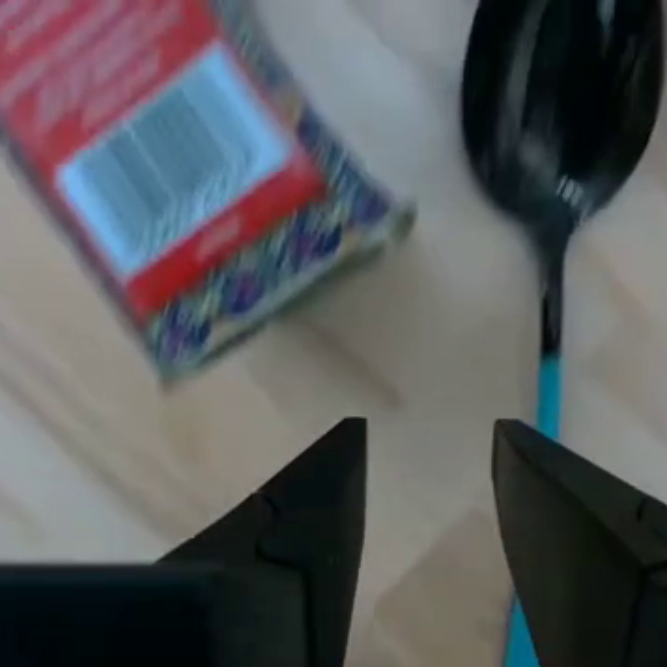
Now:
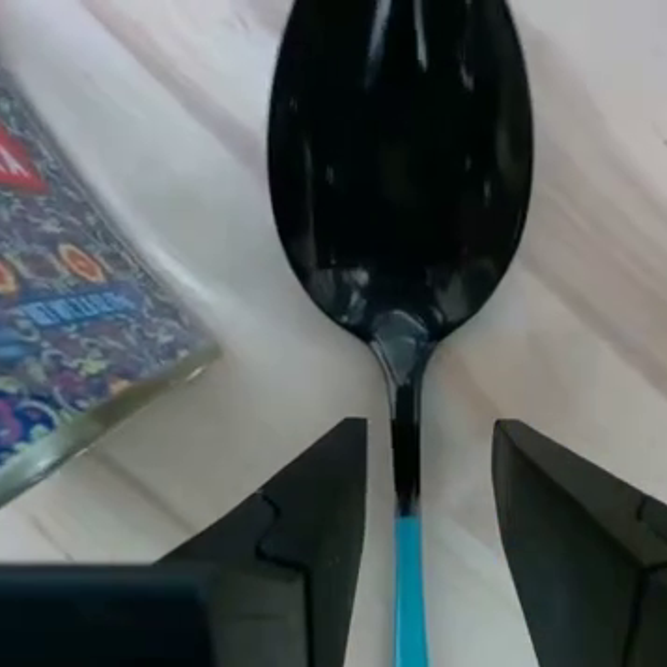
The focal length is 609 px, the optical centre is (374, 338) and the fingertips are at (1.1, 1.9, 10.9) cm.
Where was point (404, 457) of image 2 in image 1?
[551, 316]
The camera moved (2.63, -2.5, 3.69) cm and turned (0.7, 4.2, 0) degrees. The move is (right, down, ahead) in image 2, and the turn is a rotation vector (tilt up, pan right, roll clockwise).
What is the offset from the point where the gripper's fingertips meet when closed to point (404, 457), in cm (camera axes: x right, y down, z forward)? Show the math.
In image 1: (551, 316)
Lens distortion: small
Corrected for the turn = (551, 316) rotated by (-0.7, -4.2, 0) degrees = (503, 324)
Parallax in y = 324 − 457 = -133 px
Pixels from centre = 324 − 338 = -14 px
Depth = (focal length × move down − pixels from centre × move ahead) ÷ parallax = (609 × (-2.5) − (-14) × 3.69) ÷ (-133) = (-1522.5 − (-51.66)) ÷ (-133) = -1470.84 ÷ (-133) = 11.1 cm
Right of the camera = (x − centre x) × depth ÷ focal length = (404 − 374) × 11.1 ÷ 609 = 0.5 cm
Down from the camera = (y − centre y) × depth ÷ focal length = (457 − 338) × 11.1 ÷ 609 = 2.2 cm
From the fingertips = (right, down, depth) − fingertips = (0.5, 2.2, 11.1) − (1.1, 1.9, 10.9) = (-0.6, 0.3, 0.2) cm
Would the fingertips close on that exact spot? yes
